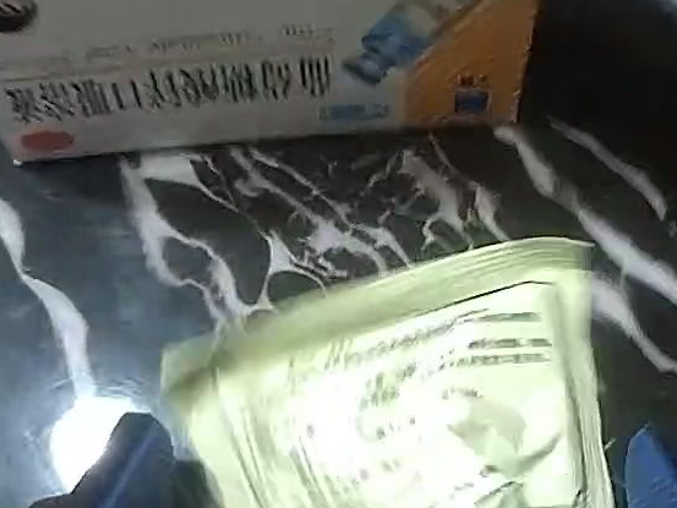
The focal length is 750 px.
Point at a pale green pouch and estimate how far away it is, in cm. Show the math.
Pixel: (385, 427)
Opposite edges: (220, 502), (596, 390)
Size in pixels = √((596 - 220)² + (502 - 390)²) = 392 px
Real size ≈ 6.8 cm
Depth = focal length · real size / size in pixels = 750 · 6.8 / 392 = 13.0 cm
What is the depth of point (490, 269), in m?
0.135
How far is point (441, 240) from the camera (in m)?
0.151
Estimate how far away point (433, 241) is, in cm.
15.1
